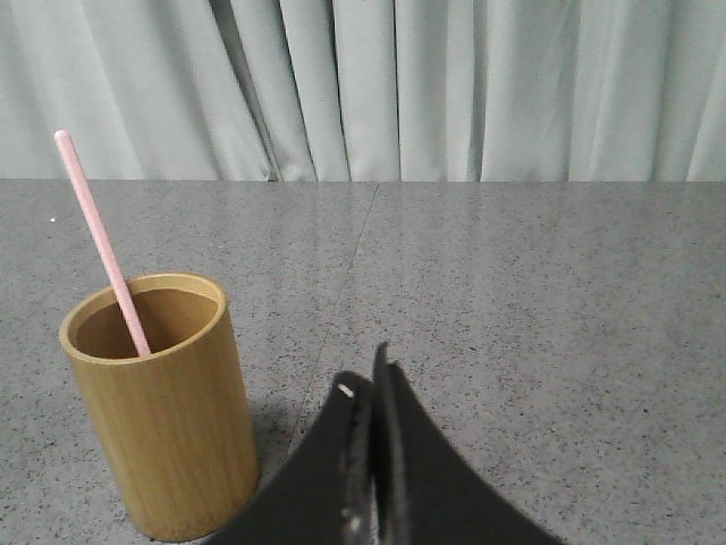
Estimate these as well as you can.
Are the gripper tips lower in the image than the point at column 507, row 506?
No.
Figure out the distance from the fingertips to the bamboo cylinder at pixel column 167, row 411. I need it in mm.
The bamboo cylinder at pixel column 167, row 411 is 189 mm away.
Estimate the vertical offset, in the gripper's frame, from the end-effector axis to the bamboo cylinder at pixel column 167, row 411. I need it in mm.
In the gripper's own frame, the vertical correction needed to align with the bamboo cylinder at pixel column 167, row 411 is 94 mm down.
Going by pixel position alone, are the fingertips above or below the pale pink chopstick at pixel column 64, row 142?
In the photo, the fingertips are below the pale pink chopstick at pixel column 64, row 142.
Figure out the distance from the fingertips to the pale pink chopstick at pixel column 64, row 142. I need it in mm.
The pale pink chopstick at pixel column 64, row 142 is 265 mm away.
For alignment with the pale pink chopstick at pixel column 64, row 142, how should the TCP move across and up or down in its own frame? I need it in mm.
The alignment correction needed for the pale pink chopstick at pixel column 64, row 142 in gripper coordinates is 163 mm left and 23 mm up.
